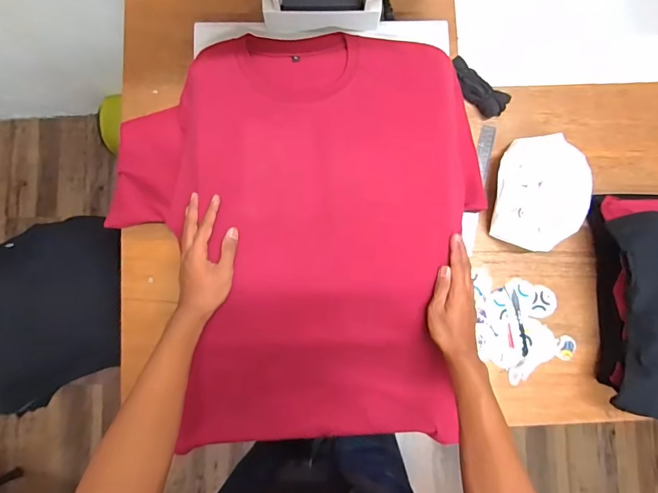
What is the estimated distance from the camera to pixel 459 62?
69.0 cm

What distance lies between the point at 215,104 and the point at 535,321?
0.654 m

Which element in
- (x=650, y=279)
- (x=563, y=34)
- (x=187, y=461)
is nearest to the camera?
(x=650, y=279)

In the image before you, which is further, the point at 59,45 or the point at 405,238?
the point at 59,45

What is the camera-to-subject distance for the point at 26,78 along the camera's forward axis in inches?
62.05

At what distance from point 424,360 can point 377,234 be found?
232 mm

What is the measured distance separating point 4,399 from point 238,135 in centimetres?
87.2

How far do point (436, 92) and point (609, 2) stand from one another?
44.6cm

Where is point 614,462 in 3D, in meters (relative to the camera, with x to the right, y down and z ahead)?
(1.058, 0.802, 1.434)

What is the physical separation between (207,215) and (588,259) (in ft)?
2.167

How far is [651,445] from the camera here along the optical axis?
1.442 m

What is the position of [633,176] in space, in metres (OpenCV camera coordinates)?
(0.558, -0.129, 0.707)

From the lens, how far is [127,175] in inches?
26.57

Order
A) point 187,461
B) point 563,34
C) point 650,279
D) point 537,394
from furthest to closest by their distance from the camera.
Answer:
1. point 187,461
2. point 563,34
3. point 537,394
4. point 650,279

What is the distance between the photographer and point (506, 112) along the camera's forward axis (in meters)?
0.715

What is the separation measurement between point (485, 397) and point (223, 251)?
407mm

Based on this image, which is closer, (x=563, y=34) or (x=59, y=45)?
(x=563, y=34)

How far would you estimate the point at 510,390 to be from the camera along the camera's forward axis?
680mm

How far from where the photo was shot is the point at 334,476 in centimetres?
52.2

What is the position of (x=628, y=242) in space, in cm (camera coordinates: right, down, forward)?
(46.7, -0.7, 60.2)

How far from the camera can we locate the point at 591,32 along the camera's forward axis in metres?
0.731

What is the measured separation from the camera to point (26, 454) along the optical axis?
54.93 inches

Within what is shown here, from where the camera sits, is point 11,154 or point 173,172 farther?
point 11,154
